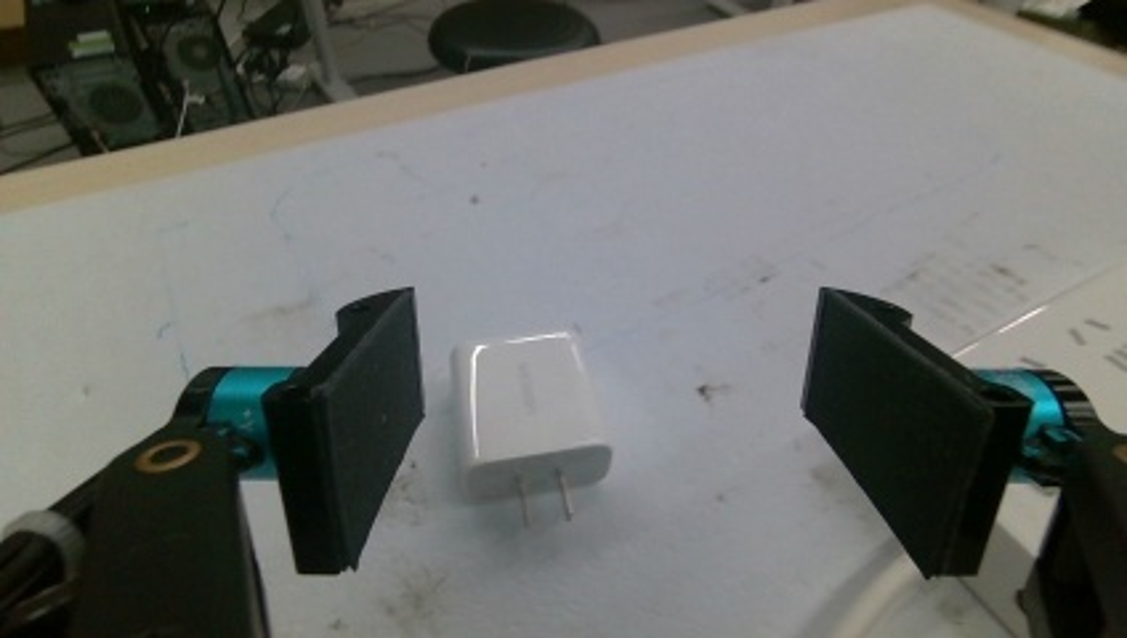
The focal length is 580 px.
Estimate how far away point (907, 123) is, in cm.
37.9
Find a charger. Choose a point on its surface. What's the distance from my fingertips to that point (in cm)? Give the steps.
Where the fingertips would meet: at (616, 350), depth ≈ 11.2 cm
Charger: at (530, 410), depth ≈ 18.2 cm
Ahead = object depth - fingertip depth = 18.2 - 11.2 = 7.0 cm
Right of the fingertips ≈ -2.1 cm
Down from the fingertips ≈ 2.3 cm
Total distance = √(ahead² + right² + down²) = √(7.0² + (-2.1)² + 2.3²) = 7.7 cm
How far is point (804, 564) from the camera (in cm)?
18.0
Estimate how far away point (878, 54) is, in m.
0.457
